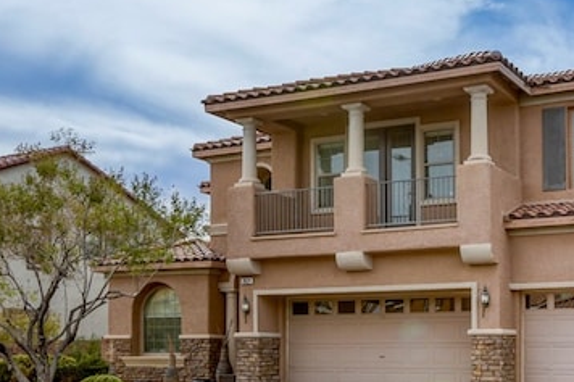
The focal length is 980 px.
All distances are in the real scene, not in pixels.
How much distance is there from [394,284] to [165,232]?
4880mm

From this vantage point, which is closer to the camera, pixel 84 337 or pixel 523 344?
pixel 523 344

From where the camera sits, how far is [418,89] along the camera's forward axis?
2014 cm

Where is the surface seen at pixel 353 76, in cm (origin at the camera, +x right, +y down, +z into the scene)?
(142, -243, 2081)

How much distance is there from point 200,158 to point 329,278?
7601 millimetres

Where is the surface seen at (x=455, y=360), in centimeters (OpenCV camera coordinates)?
(358, 360, 2057)

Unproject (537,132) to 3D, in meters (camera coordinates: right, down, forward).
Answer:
(5.34, -1.24, 20.59)

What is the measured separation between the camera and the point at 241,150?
26606 mm

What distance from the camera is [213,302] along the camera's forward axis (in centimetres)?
2470

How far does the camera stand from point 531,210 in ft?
64.2

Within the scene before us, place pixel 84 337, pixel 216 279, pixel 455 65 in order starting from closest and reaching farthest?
1. pixel 455 65
2. pixel 216 279
3. pixel 84 337

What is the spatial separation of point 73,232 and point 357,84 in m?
6.52

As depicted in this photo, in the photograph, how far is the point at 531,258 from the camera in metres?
19.5

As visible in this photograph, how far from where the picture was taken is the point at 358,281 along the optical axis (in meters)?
21.1

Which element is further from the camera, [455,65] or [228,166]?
[228,166]

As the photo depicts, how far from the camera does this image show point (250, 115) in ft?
73.9

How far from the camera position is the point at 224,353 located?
77.2 ft

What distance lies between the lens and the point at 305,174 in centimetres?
2335

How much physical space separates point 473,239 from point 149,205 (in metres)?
6.52

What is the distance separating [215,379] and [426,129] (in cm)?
804

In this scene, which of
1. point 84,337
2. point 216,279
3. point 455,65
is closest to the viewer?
point 455,65

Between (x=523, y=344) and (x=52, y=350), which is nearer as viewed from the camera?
(x=523, y=344)

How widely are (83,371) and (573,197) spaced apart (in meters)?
12.7
